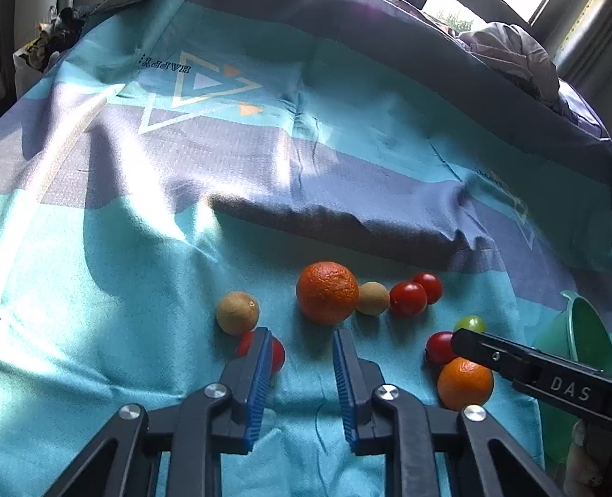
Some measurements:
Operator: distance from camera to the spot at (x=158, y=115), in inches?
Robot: ~10 in
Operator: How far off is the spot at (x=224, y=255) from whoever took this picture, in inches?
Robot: ~7 in
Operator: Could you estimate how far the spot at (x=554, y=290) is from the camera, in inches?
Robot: ~14 in
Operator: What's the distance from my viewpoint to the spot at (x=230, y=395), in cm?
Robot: ~7 cm
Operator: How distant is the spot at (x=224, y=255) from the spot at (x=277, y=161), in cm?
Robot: ~11 cm
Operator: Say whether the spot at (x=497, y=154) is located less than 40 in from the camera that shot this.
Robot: yes
